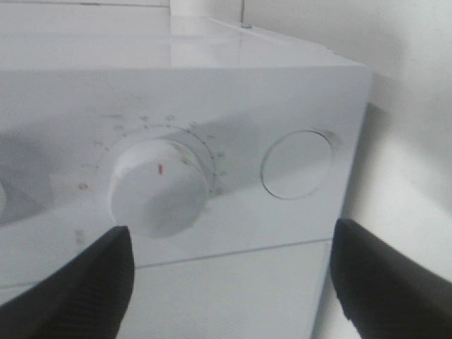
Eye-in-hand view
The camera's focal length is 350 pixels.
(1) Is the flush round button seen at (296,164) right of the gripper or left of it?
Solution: Right
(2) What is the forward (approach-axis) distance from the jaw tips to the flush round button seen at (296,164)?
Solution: About 1.7 inches
